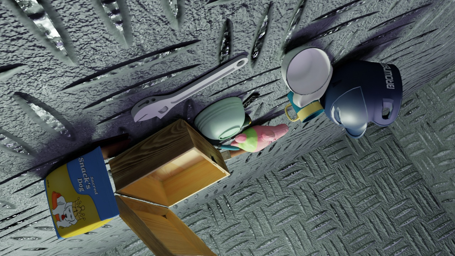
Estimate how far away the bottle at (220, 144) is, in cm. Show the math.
Edges: (219, 148), (250, 117)
True size parallel to the image plane: about 13.8 cm
Size in the image = sqrt((250 - 219)^2 + (148 - 117)^2) = 44 px
Focal length: about 330 px
Depth = focal length * true size / size in the image = 330 * 13.8 / 44 = 103.5 cm
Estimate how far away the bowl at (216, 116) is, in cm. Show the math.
Edges: (194, 118), (245, 118)
True size parallel to the image plane: about 14.1 cm
Size in the image = 245 - 194 = 51 px
Depth = focal length * true size / size in the image = 330 * 14.1 / 51 = 91.2 cm
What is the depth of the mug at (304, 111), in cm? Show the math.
Edges: (284, 109), (324, 109)
True size parallel to the image plane: about 13.1 cm
Size in the image = 324 - 284 = 40 px
Depth = focal length * true size / size in the image = 330 * 13.1 / 40 = 108.1 cm
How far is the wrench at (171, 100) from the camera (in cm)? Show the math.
Edges: (132, 115), (247, 62)
True size parallel to the image plane: about 26.8 cm
Size in the image = sqrt((247 - 132)^2 + (115 - 62)^2) = 127 px
Depth = focal length * true size / size in the image = 330 * 26.8 / 127 = 69.6 cm
